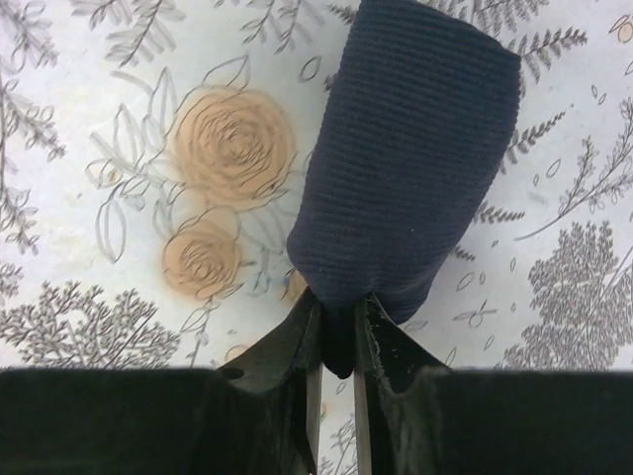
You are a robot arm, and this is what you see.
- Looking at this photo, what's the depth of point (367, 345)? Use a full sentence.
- Relative to the camera, point (367, 345) sits at a depth of 9.0 cm.
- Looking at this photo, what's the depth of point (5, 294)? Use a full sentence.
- Relative to the camera, point (5, 294) sits at a depth of 14.2 cm.
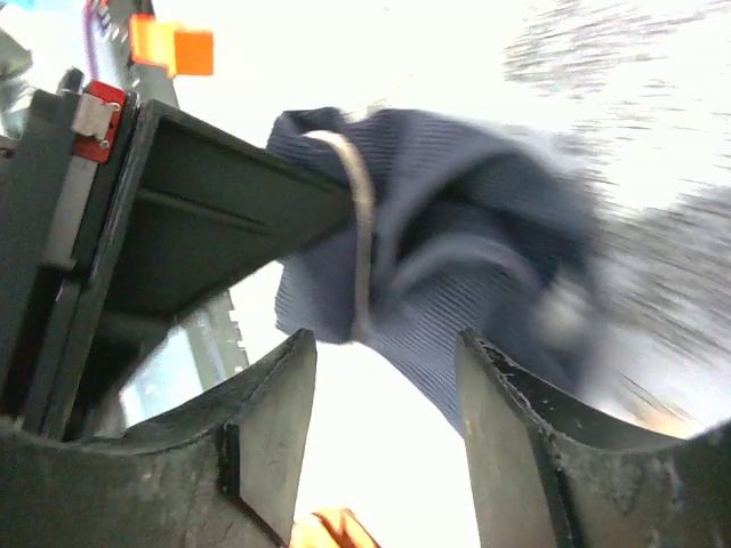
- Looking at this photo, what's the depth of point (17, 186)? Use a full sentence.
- Relative to the camera, point (17, 186) sits at a depth of 11.7 cm.
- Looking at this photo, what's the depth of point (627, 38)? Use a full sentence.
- Relative to the camera, point (627, 38) sits at a depth of 11.5 cm.
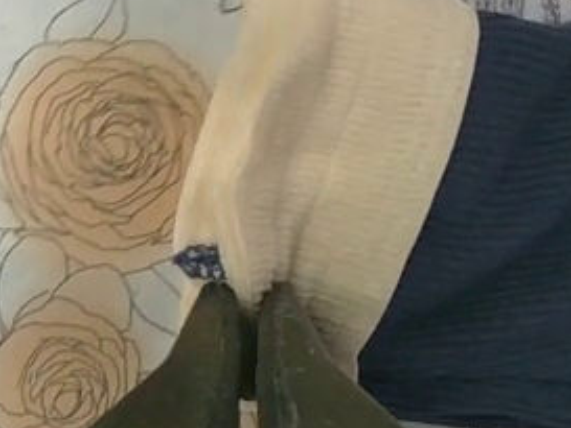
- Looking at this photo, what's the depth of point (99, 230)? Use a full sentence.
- Relative to the camera, point (99, 230) sits at a depth of 15.7 cm.
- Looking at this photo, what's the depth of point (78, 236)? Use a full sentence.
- Relative to the camera, point (78, 236) sits at a depth of 15.6 cm.
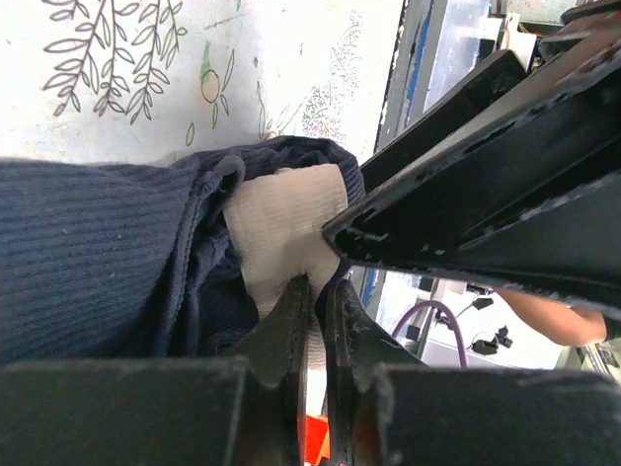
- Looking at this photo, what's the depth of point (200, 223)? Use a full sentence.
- Relative to the camera, point (200, 223) sits at a depth of 12.1 cm.
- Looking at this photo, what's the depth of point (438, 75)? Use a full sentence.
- Relative to the camera, point (438, 75) sits at a depth of 41.4 cm.
